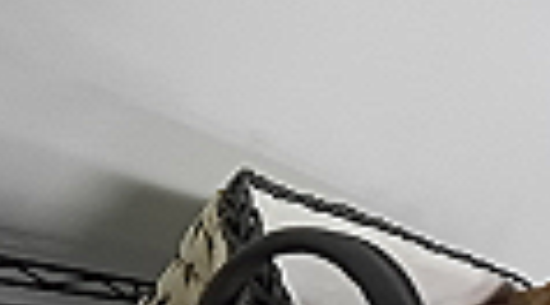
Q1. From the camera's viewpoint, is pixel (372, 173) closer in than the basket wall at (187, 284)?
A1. Nope

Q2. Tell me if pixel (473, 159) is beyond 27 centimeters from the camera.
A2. Yep

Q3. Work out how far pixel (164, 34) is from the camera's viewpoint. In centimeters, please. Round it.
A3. 31

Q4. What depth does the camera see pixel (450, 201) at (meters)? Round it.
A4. 0.51

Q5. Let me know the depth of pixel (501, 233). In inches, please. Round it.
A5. 23

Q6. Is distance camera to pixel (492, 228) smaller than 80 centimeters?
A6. Yep

